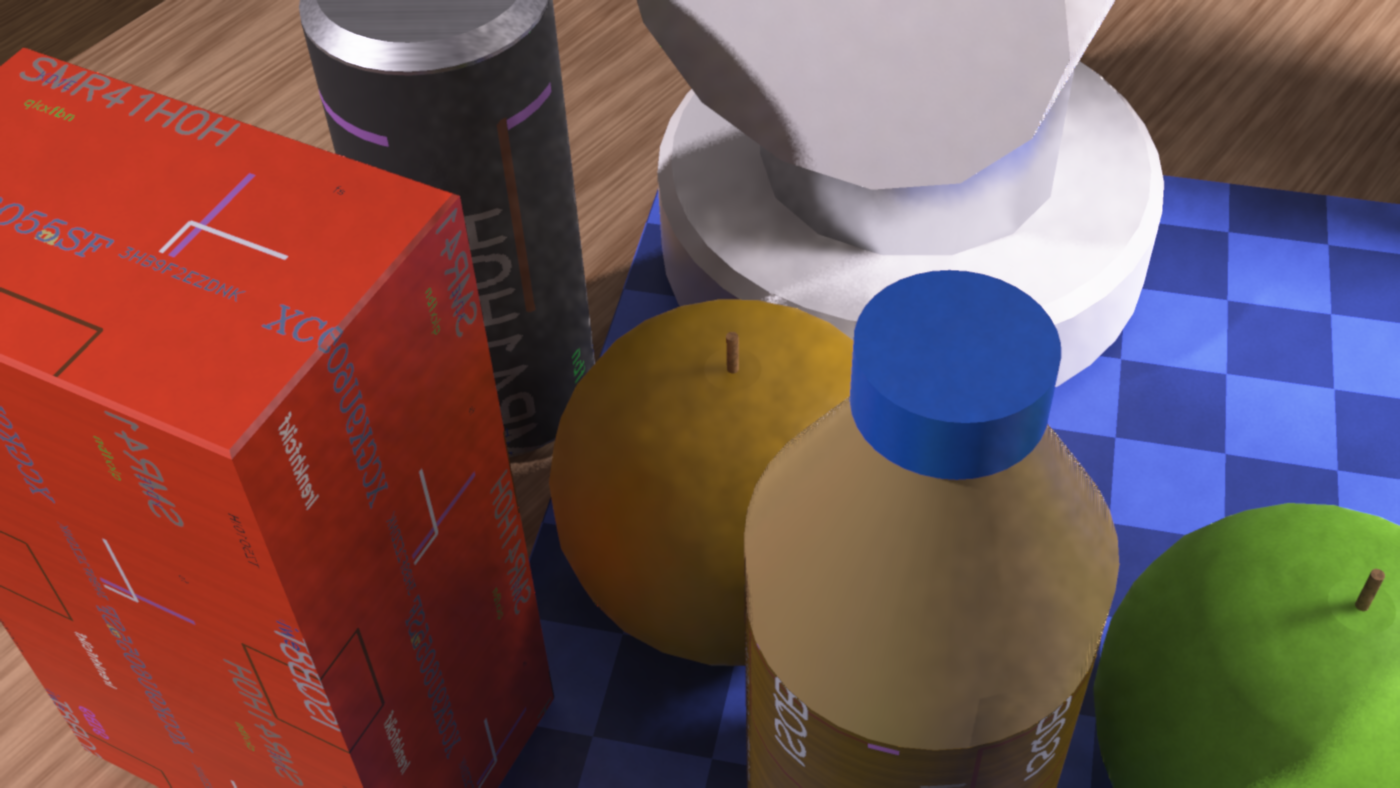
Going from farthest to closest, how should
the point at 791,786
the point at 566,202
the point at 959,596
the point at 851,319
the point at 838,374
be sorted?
the point at 851,319 > the point at 566,202 > the point at 838,374 > the point at 791,786 > the point at 959,596

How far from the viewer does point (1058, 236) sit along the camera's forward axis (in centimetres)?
42.5

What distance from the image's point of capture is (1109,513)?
0.273 meters

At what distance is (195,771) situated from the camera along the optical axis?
0.343 metres

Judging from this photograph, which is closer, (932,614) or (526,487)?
(932,614)

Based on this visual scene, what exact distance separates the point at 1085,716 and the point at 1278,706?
8.3 centimetres

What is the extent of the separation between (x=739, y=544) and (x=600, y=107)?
229mm

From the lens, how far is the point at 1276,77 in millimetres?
520

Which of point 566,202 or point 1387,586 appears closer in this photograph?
point 1387,586

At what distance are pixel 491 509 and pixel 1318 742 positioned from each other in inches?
6.18

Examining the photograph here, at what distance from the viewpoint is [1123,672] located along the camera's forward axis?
31.9cm

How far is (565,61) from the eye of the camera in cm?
53.5

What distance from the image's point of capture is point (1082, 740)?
369 mm

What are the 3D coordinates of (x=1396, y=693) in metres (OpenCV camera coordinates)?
(0.125, 0.054, 0.290)

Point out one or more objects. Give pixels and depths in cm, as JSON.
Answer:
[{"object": "bottle", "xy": [927, 559], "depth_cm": 24.4}]

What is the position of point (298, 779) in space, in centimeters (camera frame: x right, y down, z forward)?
(-7.8, 7.5, 31.4)

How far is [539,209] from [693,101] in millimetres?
112

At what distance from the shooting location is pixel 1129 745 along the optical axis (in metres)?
0.315
